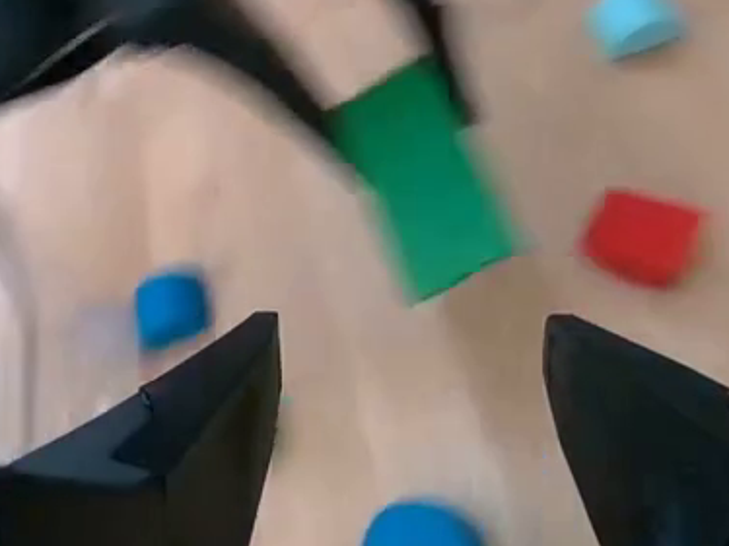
Prompt: If a crop box centered on the blue block @ (172,298) were slid until it was centered on the green block @ (448,234), would it slide left or right?
Response: right

Prompt: If the green block @ (448,234) is going to bump into the blue block @ (172,298) by moving sideways, it has to move which way in the picture, left or right?
Response: left

Prompt: If a photographer sorted just the red block @ (642,226) and the green block @ (448,234) into near and far layers, would the red block @ (642,226) go in the background or the foreground?
Response: the background

Prompt: Where should a robot be, right or left of the red block @ (642,226), to pull it away from the side edge of the picture it's nearest?
Response: left

